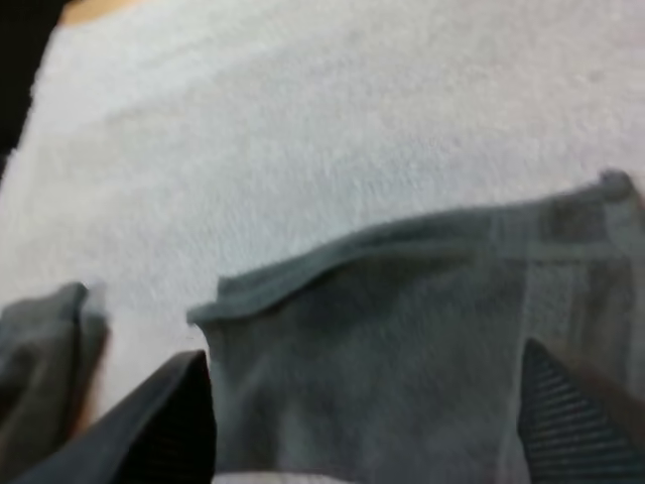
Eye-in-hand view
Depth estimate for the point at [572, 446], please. 110 millimetres or so.
